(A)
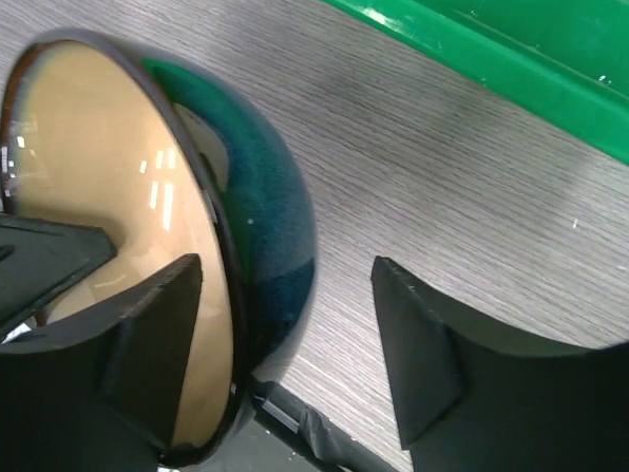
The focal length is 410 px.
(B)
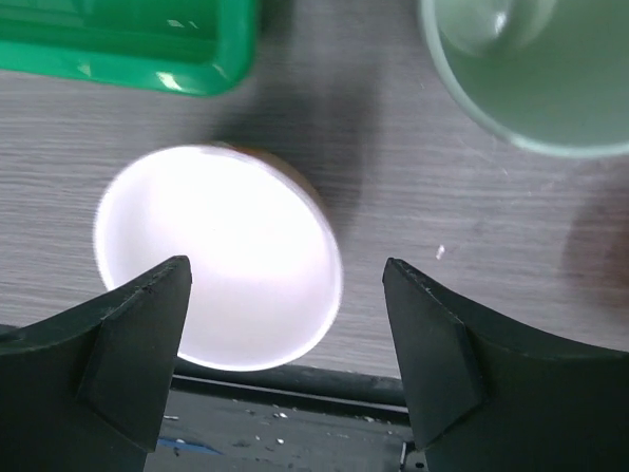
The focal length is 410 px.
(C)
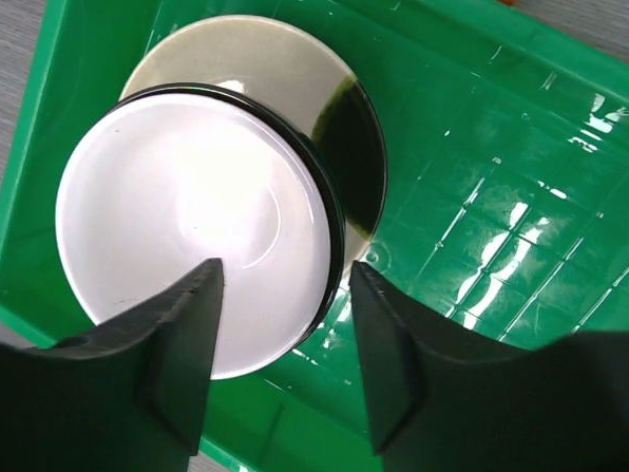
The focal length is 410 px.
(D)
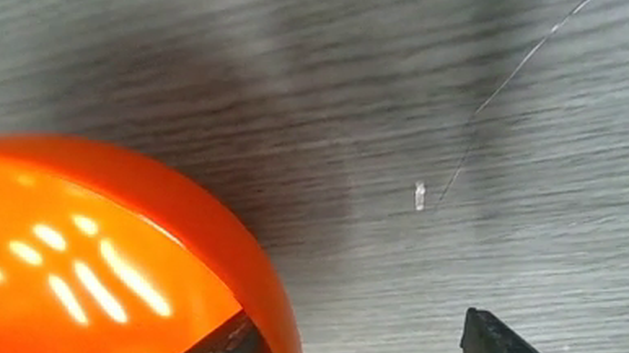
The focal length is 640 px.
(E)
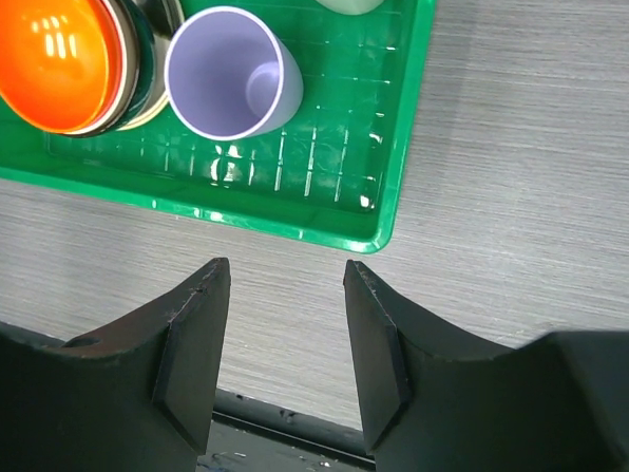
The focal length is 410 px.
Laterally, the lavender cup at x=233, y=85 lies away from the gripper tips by 0.05 m to the left.
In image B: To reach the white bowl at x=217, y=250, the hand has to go left.
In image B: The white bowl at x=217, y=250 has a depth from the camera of 0.24 m.
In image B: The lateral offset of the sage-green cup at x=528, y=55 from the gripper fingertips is 0.10 m to the right.
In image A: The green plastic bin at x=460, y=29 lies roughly 0.09 m from the fingertips.
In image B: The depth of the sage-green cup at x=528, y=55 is 0.17 m.
